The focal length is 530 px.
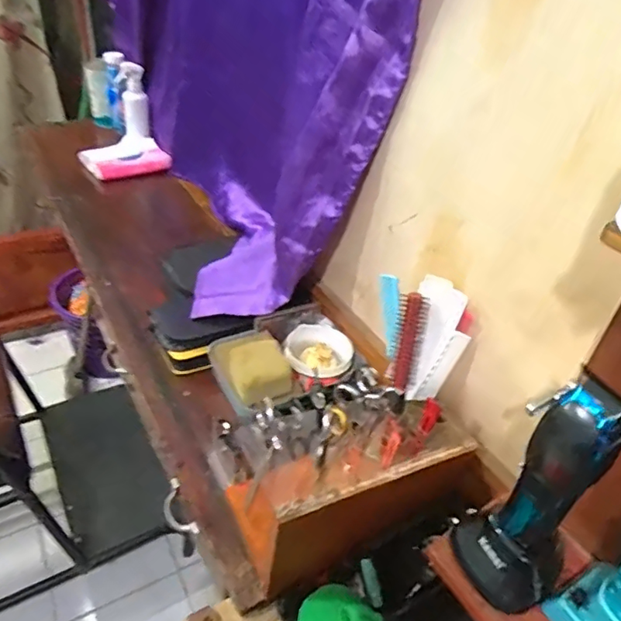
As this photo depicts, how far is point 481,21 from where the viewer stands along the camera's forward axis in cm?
41.3

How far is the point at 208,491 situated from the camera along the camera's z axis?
57.7cm

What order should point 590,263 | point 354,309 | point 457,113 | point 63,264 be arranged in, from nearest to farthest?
point 590,263 → point 457,113 → point 354,309 → point 63,264

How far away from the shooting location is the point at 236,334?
0.704 meters

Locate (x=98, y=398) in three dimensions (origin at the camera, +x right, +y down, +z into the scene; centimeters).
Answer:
(-61.9, 25.5, 155.5)

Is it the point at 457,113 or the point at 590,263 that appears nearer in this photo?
the point at 590,263

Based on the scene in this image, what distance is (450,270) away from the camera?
20.59 inches

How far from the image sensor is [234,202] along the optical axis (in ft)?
2.941

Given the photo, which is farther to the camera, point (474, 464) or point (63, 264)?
point (63, 264)

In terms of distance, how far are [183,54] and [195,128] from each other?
132 millimetres

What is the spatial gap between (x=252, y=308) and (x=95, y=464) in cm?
91.5

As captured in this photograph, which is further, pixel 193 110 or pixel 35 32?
pixel 35 32

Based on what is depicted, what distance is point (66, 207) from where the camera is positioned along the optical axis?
97.4 centimetres

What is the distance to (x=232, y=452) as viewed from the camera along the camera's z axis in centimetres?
56.2

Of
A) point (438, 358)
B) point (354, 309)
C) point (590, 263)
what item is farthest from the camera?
point (354, 309)

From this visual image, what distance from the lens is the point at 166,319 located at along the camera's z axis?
2.341 feet

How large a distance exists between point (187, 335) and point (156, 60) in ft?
2.382

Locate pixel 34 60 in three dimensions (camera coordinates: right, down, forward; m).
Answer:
(-0.838, -0.759, 1.593)

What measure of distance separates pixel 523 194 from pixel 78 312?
1608 millimetres

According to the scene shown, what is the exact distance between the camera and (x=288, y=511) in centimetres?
41.2

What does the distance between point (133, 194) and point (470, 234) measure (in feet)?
2.781

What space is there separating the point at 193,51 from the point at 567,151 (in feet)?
2.526

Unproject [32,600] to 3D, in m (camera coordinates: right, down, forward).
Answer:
(-0.699, 0.727, 1.355)
